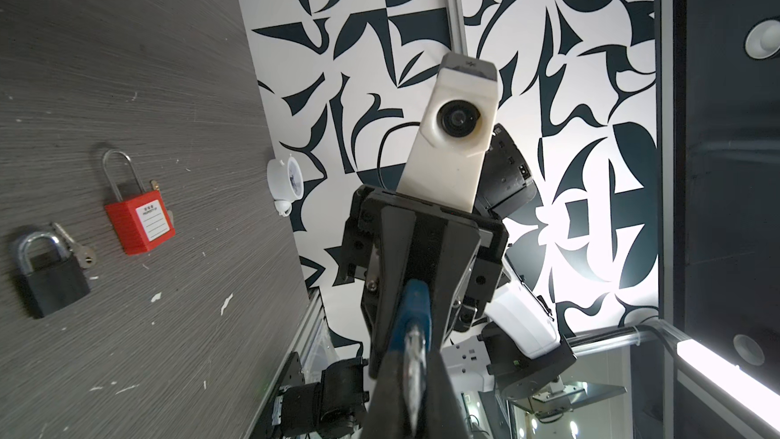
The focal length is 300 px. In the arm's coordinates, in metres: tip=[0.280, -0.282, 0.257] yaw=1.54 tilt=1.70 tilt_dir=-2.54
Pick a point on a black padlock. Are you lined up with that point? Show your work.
Black padlock: pixel (62, 283)
Spot straight below the gripper: left of the image
Error right in the image ≈ -0.068 m (measured in the arm's xy plane; from this camera angle, the point appears right of the landing spot)
Error up in the image ≈ 0.113 m
Image right, in the arm's axes = (cos(yaw), sin(yaw)) = (cos(1.54), sin(1.54)) = (0.031, 1.000)
Image up, in the arm's axes = (-sin(yaw), cos(yaw)) = (-1.000, 0.031)
Move = error right * image right + error up * image up = -0.068 * (0.031, 1.000) + 0.113 * (-1.000, 0.031) = (-0.115, -0.064) m
Target = tip + move = (0.280, -0.282) + (-0.115, -0.064) = (0.165, -0.346) m
Distance to move = sqrt((-0.115)^2 + (-0.064)^2) = 0.132 m
Lined up (within 0.02 m)? 0.132 >= 0.02, so no
